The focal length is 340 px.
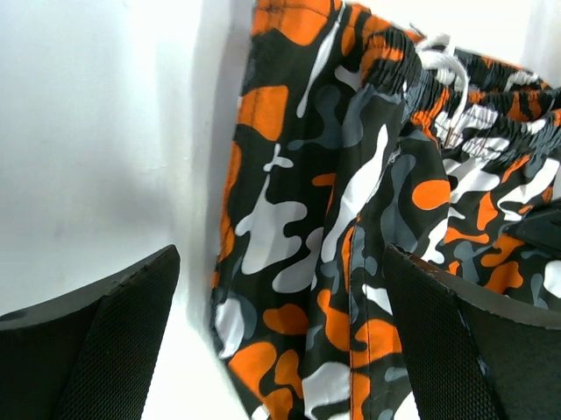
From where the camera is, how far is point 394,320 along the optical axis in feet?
0.436

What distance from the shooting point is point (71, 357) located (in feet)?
0.242

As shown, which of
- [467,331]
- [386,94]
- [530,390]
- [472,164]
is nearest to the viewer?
[530,390]

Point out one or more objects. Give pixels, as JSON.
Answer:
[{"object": "white drawstring", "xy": [443, 66]}]

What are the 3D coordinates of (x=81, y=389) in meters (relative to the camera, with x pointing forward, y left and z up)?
(0.077, 0.047, -0.044)

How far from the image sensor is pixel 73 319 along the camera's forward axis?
75mm

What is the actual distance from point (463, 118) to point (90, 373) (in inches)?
6.42

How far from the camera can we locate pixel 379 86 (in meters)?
0.114

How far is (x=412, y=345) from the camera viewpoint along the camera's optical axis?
4.51 inches

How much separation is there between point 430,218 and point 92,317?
11.6cm

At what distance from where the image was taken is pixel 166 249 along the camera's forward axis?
13.8cm

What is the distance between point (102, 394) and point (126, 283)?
30 mm

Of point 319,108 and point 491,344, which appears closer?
point 491,344

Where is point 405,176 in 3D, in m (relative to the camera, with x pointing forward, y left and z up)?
(0.130, -0.048, 0.011)

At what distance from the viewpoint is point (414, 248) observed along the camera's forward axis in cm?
12.8

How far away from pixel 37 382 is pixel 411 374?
0.110 m

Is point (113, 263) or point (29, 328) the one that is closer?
point (29, 328)

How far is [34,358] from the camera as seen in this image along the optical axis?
63 mm
